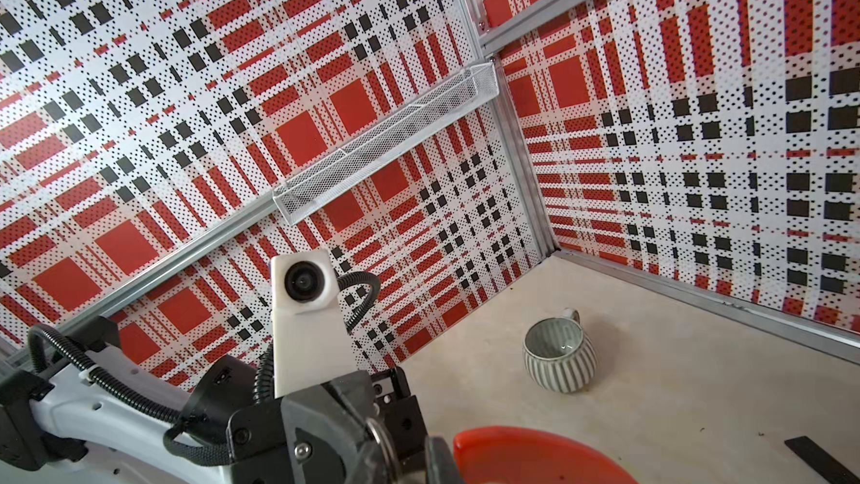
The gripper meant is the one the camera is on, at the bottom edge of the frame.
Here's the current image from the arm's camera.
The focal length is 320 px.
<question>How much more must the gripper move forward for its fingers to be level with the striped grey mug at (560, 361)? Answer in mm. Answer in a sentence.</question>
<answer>Along where the gripper points, the separation between its tips and the striped grey mug at (560, 361) is 296 mm.</answer>
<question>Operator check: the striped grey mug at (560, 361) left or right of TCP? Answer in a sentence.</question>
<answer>Relative to my fingers, the striped grey mug at (560, 361) is on my right.</answer>
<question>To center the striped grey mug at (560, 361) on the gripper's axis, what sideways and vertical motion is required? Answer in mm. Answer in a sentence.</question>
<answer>The alignment correction needed for the striped grey mug at (560, 361) in the gripper's frame is 225 mm right and 212 mm down.</answer>
